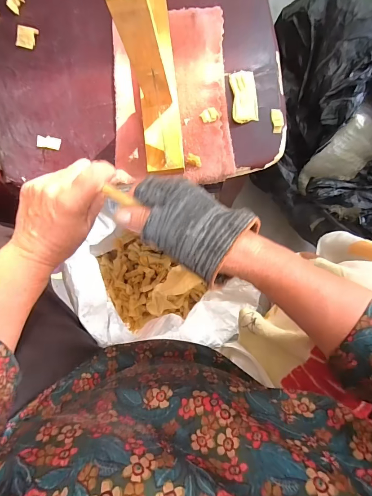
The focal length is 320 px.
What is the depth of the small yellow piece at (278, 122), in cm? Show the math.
Edge pixels: (275, 109), (279, 133)
Physical size ≈ 3.2 cm
Size in pixels = √((279 − 275)² + (133 − 109)²) = 24 px
Depth = focal length × physical size / size in pixels = 320 × 3.2 / 24 = 42.7 cm
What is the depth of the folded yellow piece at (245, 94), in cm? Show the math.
Edge pixels: (241, 70), (246, 123)
Physical size ≈ 6.9 cm
Size in pixels = √((246 − 241)² + (123 − 70)²) = 53 px
Depth = focal length × physical size / size in pixels = 320 × 6.9 / 53 = 41.7 cm
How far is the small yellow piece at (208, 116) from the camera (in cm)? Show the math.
Edge pixels: (202, 121), (217, 111)
Physical size ≈ 2.4 cm
Size in pixels = √((217 − 202)² + (121 − 111)²) = 18 px
Depth = focal length × physical size / size in pixels = 320 × 2.4 / 18 = 42.7 cm
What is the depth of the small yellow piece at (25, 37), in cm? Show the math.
Edge pixels: (16, 27), (39, 33)
Physical size ≈ 3.2 cm
Size in pixels = √((39 − 16)² + (33 − 27)²) = 24 px
Depth = focal length × physical size / size in pixels = 320 × 3.2 / 24 = 42.7 cm
